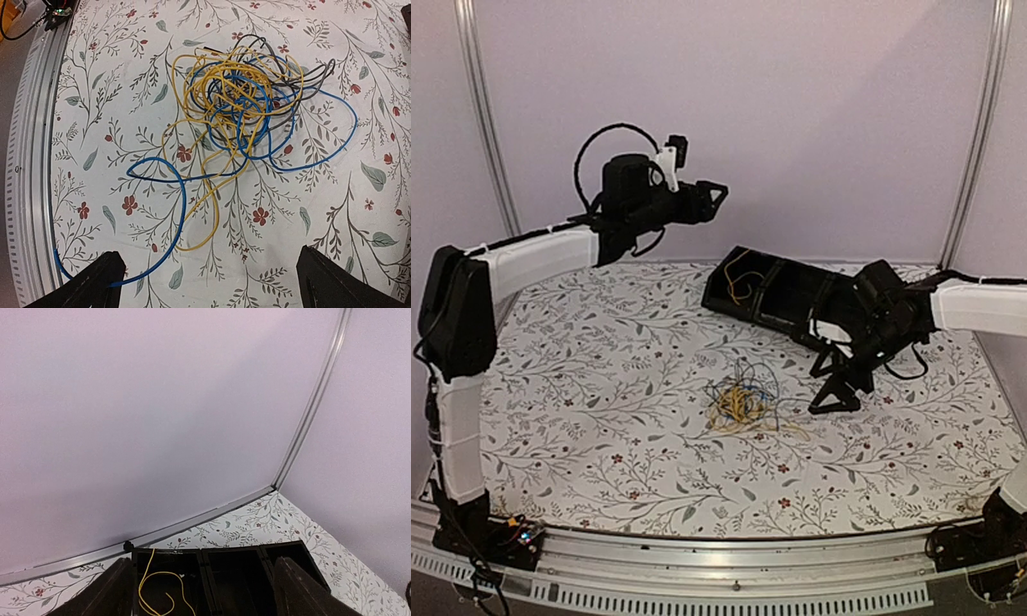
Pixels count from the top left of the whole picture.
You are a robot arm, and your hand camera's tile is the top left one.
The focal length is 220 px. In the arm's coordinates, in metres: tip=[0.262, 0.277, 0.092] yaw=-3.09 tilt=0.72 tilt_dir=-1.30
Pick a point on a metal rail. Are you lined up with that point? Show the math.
Metal rail: pixel (29, 160)
Where the gripper would land if it went straight down: (228, 239)
Error right in the picture ≈ -0.282 m
Error up in the picture ≈ 0.085 m
Picture right, in the arm's axes = (cos(yaw), sin(yaw)) = (cos(-3.09), sin(-3.09)) = (-0.999, -0.052)
Picture up, in the arm's axes = (-sin(yaw), cos(yaw)) = (0.052, -0.999)
Move = error right · picture right + error up · picture up = -0.282 · (-0.999, -0.052) + 0.085 · (0.052, -0.999) = (0.286, -0.070) m
New position = tip + move = (0.262, 0.277) + (0.286, -0.070) = (0.548, 0.207) m
Distance to move = √(0.286² + (-0.070)²) = 0.294 m
Lined up (within 0.02 m)? 0.294 ≥ 0.02, so no
